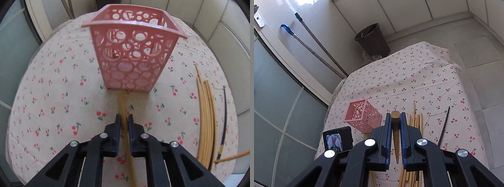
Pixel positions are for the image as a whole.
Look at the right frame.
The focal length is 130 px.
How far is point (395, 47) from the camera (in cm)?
125.3
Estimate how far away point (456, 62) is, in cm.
79.1
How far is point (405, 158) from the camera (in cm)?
7.0
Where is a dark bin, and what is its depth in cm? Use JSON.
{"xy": [372, 41], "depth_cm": 105.5}
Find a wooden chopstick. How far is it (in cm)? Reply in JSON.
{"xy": [395, 129], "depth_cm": 11.4}
